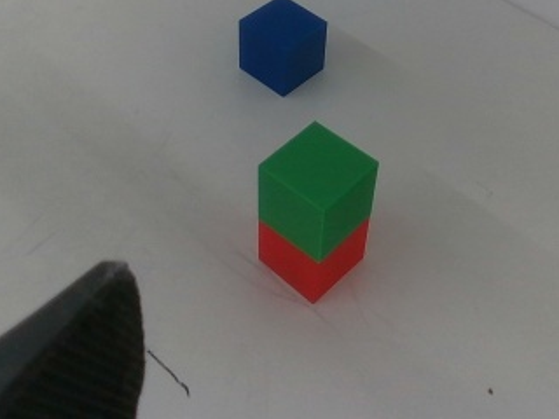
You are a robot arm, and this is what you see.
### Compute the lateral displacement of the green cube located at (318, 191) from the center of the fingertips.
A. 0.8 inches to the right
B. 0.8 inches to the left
B

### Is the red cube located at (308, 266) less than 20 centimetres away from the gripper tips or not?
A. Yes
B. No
B

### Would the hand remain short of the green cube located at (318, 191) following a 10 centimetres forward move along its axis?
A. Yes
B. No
A

